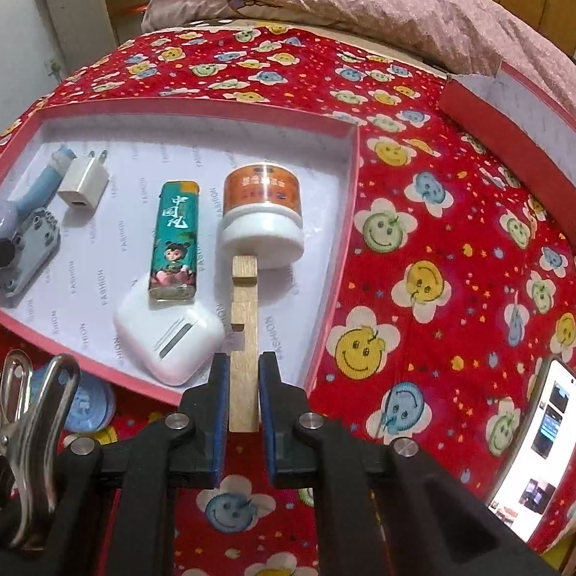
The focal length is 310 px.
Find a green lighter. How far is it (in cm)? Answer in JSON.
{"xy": [177, 248], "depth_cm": 15.1}
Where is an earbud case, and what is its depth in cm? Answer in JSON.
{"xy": [169, 337], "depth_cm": 14.2}
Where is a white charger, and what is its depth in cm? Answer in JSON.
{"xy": [85, 183], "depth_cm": 17.5}
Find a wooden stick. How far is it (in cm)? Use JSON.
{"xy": [244, 327], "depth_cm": 13.1}
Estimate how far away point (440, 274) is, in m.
0.162
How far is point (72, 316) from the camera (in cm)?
17.1
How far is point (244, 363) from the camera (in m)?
0.124
